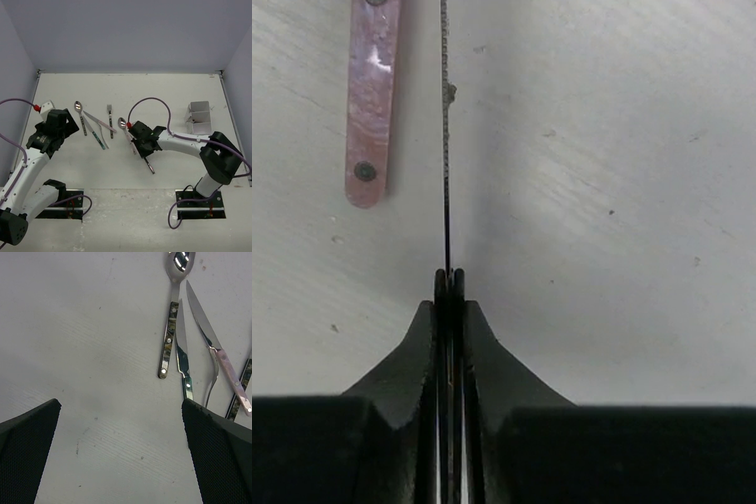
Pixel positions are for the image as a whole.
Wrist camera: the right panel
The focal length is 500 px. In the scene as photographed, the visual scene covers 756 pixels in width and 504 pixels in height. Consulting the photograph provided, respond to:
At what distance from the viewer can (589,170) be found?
145 millimetres

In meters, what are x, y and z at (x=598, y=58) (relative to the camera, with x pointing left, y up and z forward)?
(-0.024, 0.050, 0.130)

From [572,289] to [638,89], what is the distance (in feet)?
0.216

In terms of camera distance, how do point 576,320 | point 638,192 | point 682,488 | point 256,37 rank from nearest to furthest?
point 682,488, point 256,37, point 638,192, point 576,320

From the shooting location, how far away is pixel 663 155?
14.4 cm

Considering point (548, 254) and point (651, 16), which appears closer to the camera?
point (651, 16)

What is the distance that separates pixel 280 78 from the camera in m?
0.126

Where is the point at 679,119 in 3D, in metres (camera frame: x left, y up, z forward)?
(-0.048, 0.036, 0.140)

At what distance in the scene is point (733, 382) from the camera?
0.192 m

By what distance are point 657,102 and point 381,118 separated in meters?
0.074

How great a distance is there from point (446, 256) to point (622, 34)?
8.0cm

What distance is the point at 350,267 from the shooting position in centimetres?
15.7

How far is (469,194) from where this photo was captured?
14.7 cm

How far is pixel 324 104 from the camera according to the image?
0.130 meters

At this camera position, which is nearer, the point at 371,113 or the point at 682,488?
the point at 682,488

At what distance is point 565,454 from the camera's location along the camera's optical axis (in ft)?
0.108

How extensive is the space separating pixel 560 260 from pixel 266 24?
0.352 ft

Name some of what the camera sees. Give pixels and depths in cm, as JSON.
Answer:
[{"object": "white table", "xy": [649, 122], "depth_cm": 13.9}, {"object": "pink handle", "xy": [374, 72], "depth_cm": 12.3}, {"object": "thin metal utensil", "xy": [446, 122], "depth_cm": 13.5}]
